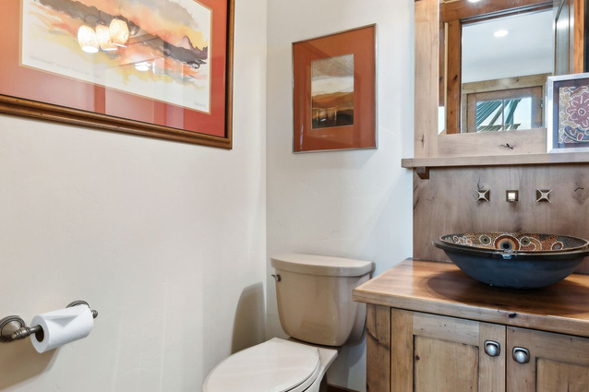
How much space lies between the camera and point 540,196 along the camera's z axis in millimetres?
1200

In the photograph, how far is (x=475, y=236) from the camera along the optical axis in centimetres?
126

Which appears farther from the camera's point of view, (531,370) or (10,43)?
(10,43)

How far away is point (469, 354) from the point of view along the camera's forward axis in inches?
35.6

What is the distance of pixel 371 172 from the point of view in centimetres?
159

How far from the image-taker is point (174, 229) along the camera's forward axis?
1488 mm

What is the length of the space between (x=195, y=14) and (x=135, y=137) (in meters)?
0.62

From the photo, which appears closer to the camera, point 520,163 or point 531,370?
point 531,370

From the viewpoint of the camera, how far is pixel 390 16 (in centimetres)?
154

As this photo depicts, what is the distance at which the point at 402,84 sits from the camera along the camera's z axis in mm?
1514

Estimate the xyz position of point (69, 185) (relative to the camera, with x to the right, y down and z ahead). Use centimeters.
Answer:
(-68, -3, 118)

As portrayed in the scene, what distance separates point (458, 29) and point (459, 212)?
76cm

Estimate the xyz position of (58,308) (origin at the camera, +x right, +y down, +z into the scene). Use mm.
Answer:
(-699, 340, 1156)

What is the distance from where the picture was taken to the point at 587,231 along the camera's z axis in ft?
3.70

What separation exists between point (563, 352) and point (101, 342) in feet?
4.54

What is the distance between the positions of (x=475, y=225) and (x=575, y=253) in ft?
1.63

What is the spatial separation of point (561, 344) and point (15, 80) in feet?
5.23

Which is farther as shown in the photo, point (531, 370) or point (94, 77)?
point (94, 77)

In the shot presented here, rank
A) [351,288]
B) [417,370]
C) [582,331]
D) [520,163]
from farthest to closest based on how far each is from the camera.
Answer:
1. [351,288]
2. [520,163]
3. [417,370]
4. [582,331]

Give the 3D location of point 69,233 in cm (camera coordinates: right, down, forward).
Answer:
(-68, 12, 118)

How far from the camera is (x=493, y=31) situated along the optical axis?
1308 mm

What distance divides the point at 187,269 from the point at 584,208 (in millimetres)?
1557

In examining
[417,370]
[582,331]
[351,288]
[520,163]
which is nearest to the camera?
[582,331]
